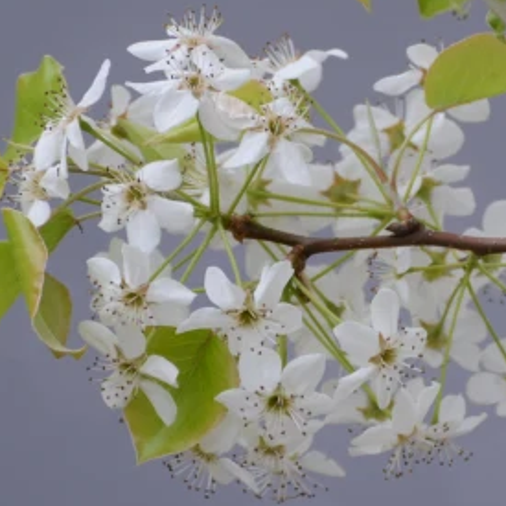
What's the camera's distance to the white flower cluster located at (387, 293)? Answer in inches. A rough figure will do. roughly 18 inches
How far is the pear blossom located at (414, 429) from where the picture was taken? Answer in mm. roughly 472 millimetres
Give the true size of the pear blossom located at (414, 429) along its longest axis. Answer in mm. roughly 25 millimetres
